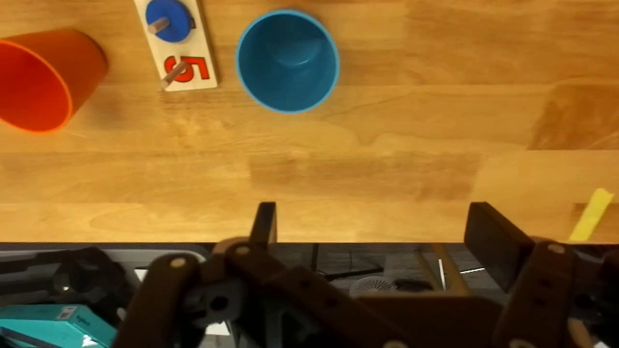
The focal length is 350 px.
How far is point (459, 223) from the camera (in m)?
0.47
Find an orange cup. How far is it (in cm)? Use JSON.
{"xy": [70, 67], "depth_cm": 29.1}
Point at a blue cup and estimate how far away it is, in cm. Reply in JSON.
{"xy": [287, 61], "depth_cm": 34.5}
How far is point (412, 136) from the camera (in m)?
0.39
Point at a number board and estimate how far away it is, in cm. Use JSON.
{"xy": [182, 47], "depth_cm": 33.0}
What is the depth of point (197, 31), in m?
0.32
